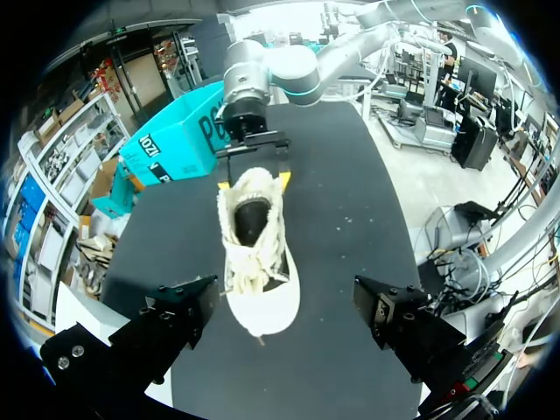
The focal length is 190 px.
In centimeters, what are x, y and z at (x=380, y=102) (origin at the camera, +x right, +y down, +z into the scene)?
(144.9, -173.3, 218.7)

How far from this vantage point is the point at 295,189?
13.71 inches

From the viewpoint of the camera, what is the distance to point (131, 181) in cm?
124.6

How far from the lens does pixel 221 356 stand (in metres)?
0.191

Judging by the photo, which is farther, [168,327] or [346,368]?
[346,368]

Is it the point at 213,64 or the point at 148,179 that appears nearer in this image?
the point at 148,179

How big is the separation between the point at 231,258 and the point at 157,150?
363 millimetres

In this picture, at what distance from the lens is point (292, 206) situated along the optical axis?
0.324 meters

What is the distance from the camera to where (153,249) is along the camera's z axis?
317mm

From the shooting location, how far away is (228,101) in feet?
0.966

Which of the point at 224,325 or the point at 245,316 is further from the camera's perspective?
the point at 224,325

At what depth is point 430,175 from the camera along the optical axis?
1.237 metres

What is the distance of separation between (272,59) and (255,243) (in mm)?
362

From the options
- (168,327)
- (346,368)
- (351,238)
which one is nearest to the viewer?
(168,327)

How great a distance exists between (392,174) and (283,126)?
3.864 ft

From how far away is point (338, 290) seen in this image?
23.0 centimetres

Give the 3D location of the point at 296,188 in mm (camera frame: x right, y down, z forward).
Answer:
(20, -51, 349)

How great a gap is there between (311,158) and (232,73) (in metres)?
0.257

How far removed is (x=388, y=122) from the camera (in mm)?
1667

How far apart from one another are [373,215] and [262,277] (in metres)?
0.209

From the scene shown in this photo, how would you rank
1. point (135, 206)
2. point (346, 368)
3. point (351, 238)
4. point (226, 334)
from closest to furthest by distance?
1. point (346, 368)
2. point (226, 334)
3. point (351, 238)
4. point (135, 206)

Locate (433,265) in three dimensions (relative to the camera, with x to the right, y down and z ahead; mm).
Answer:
(799, 271, 739)

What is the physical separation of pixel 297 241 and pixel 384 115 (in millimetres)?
2285
